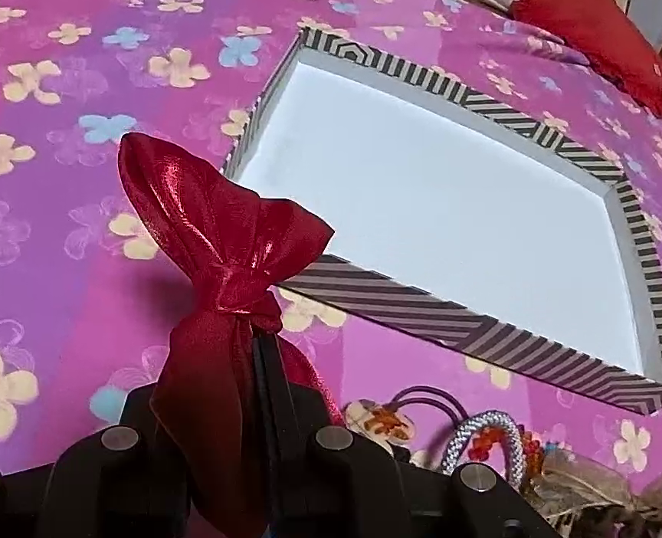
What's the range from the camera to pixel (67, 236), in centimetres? 21.6 centimetres
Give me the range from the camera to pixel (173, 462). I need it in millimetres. 74 millimetres
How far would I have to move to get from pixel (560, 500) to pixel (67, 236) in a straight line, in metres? 0.290 metres
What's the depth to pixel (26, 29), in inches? 12.2 inches
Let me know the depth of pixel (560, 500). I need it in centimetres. 20.0 centimetres
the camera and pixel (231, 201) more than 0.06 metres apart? yep
